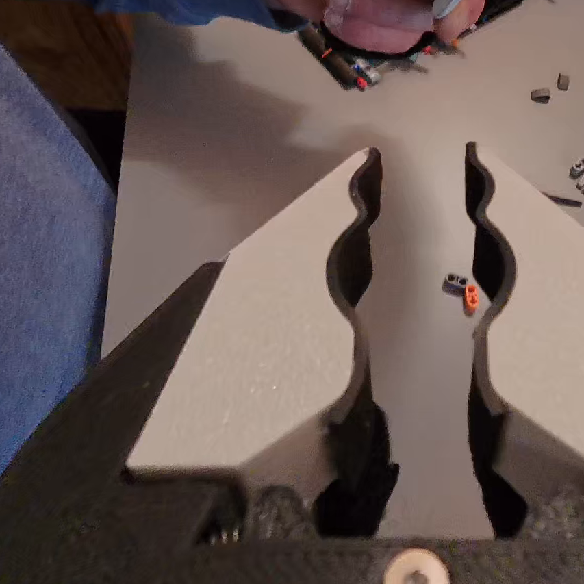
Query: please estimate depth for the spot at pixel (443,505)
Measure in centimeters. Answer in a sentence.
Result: Seen from the camera, the spot at pixel (443,505) lies at a depth of 30.8 centimetres.
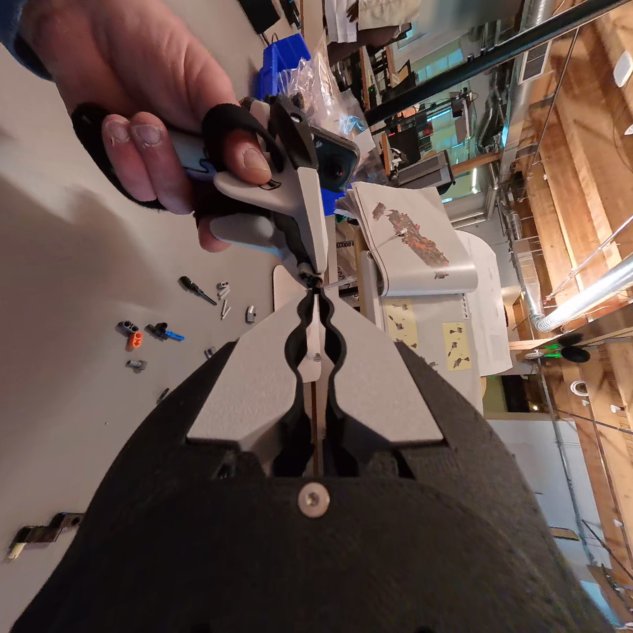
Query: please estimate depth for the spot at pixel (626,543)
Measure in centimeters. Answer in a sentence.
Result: Seen from the camera, the spot at pixel (626,543) lies at a depth of 443.3 centimetres.
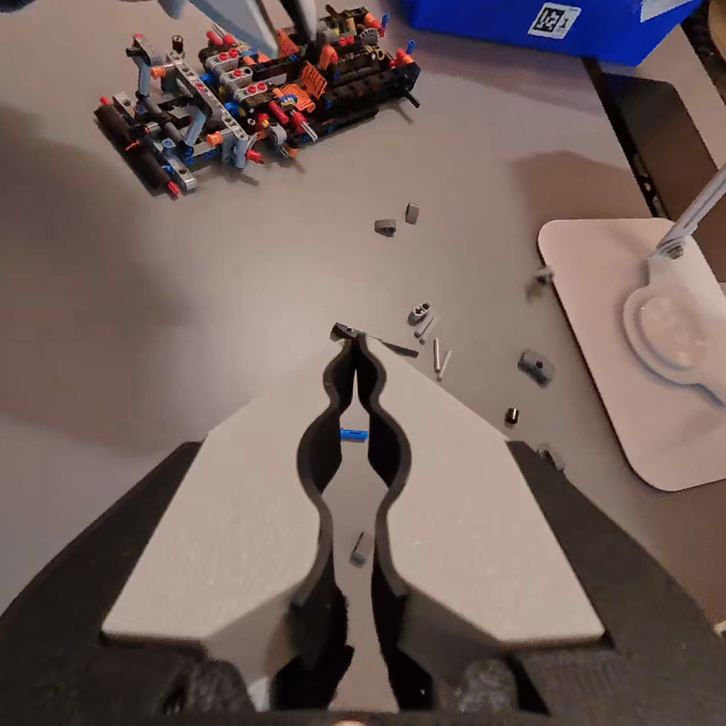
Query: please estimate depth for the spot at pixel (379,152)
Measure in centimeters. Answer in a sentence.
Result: Seen from the camera, the spot at pixel (379,152) lies at a depth of 42.4 centimetres.
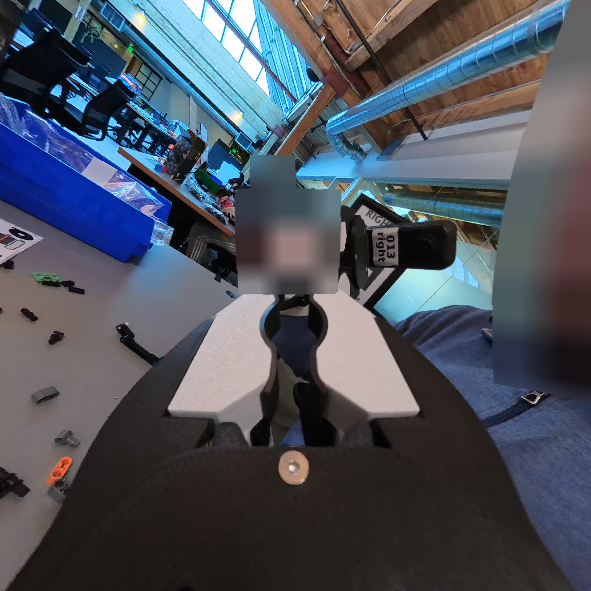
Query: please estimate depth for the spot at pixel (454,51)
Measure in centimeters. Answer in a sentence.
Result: Seen from the camera, the spot at pixel (454,51) lies at a depth of 181.9 centimetres.
